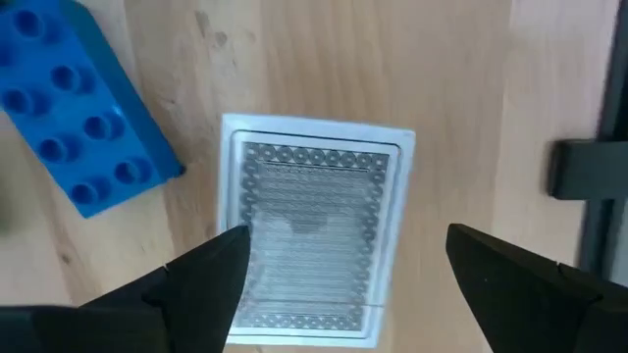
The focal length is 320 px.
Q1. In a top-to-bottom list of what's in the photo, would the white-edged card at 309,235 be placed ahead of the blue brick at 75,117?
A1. no

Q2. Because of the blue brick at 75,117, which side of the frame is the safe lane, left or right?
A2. right

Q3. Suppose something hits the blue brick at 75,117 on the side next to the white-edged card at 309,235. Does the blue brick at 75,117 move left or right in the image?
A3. left

